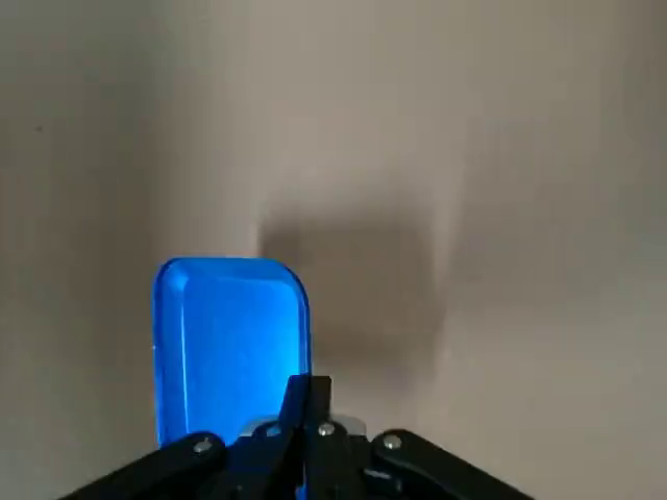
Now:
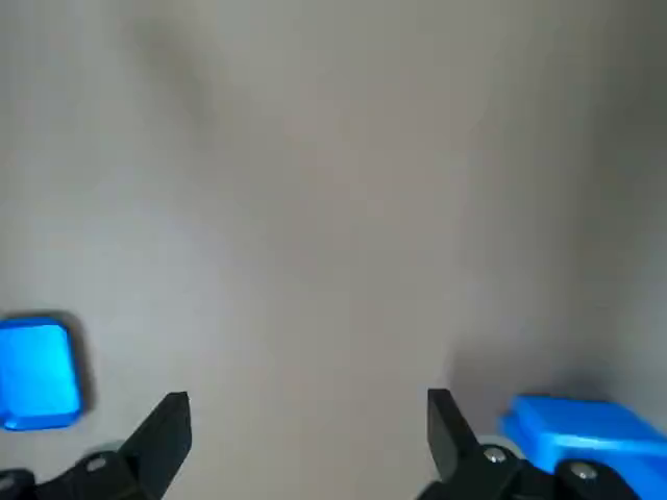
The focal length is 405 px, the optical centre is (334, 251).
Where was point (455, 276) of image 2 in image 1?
out of view
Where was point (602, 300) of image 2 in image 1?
out of view
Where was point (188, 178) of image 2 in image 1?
out of view
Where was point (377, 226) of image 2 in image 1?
out of view
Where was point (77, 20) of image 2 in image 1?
out of view
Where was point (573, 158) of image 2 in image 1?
out of view
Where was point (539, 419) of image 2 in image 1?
out of view
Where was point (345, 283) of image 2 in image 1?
out of view
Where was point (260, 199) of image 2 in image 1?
out of view
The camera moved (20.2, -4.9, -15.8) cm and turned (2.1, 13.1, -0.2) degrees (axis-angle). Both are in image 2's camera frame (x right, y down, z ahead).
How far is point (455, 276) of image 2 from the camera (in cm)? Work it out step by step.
In image 1: out of view, so can't triangulate
Depth by eye: about 35.1 cm
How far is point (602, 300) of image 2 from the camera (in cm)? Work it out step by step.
In image 1: out of view, so can't triangulate
Depth by eye: about 34.5 cm
